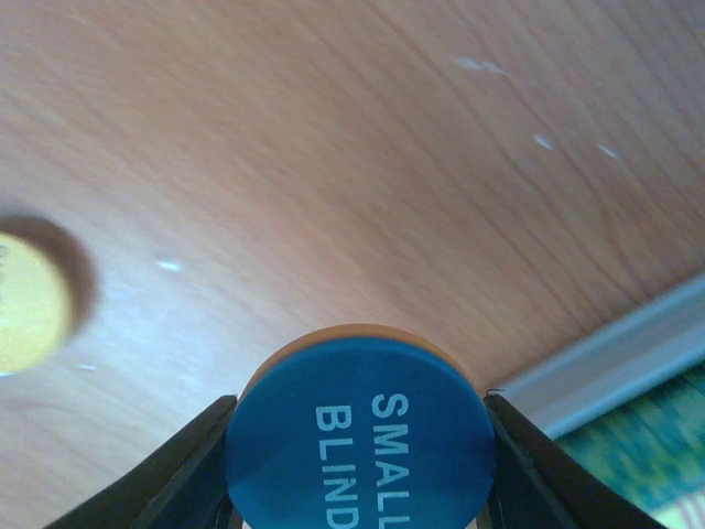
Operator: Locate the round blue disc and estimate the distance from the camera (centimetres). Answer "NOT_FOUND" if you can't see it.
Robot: (359, 435), 7 centimetres
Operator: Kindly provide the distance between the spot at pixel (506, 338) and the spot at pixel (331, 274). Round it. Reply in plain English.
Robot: approx 7 centimetres
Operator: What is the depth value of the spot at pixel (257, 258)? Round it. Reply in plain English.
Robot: 15 centimetres from the camera.
